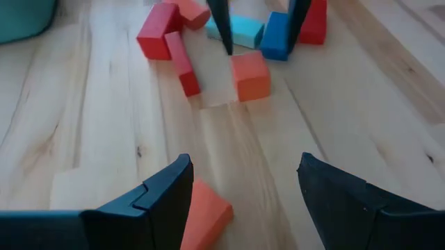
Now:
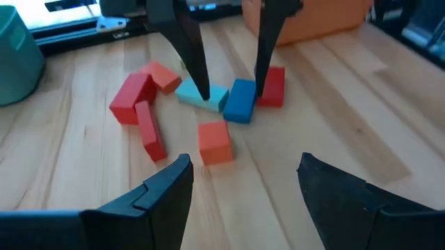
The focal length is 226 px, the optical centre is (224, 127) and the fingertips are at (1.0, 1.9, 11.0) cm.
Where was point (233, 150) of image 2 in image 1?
[271, 85]
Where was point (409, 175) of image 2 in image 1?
out of view
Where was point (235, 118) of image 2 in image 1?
[272, 54]
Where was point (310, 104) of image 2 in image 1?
[355, 42]
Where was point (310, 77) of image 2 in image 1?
[353, 14]
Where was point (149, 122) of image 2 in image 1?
[181, 53]
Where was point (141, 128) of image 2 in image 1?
[172, 59]
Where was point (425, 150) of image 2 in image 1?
out of view
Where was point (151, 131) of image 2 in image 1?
[184, 62]
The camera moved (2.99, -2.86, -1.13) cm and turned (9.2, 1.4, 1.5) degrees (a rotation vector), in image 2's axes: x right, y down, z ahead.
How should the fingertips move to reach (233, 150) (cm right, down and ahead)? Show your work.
Match in image 1: (271, 85)
Lens distortion: small
Without the rotation = (271, 85) rotated by (-9.2, -1.4, -1.5) degrees = (264, 121)
Parallax in x = 264 − 233 = 31 px
Pixels from centre = 264 − 224 = 40 px
Depth = (focal length × move right − pixels from centre × move ahead) / parallax = (226 × 2.99 − 40 × (-1.13)) / 31 = (675.74 − (-45.2)) / 31 = 720.94 / 31 = 23.3 cm
Right of the camera = (x − centre x) × depth / focal length = (233 − 224) × 23.3 / 226 = 0.9 cm
Down from the camera = (y − centre y) × depth / focal length = (150 − 127) × 23.3 / 226 = 2.4 cm
Offset = (right, down, depth) − fingertips = (0.9, 2.4, 23.3) − (1.0, 1.9, 11.0) = (-0.1, 0.5, 12.3) cm
Would the fingertips close on that exact spot? no
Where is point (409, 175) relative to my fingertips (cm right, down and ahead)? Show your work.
Match in image 1: out of view, so can't triangulate
Depth by eye ≈ 20.2 cm
Right of the camera ≈ 16.8 cm
Down from the camera ≈ 4.4 cm
Offset = (right, down, depth) − fingertips = (16.8, 4.4, 20.2) − (1.0, 1.9, 11.0) = (15.8, 2.5, 9.2) cm
Would the fingertips close on that exact spot? no
